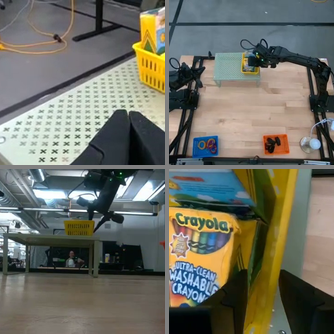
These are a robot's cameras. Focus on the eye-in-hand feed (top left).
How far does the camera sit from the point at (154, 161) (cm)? Looks like 6.9 cm.
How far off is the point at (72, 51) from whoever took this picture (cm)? 209.9 cm, roughly.
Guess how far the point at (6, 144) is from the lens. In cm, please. 28.8 cm from the camera.
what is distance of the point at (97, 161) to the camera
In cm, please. Roughly 6.6 cm.
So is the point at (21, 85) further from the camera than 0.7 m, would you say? yes
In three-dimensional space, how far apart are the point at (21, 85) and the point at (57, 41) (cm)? About 64.3 cm, straight-line.
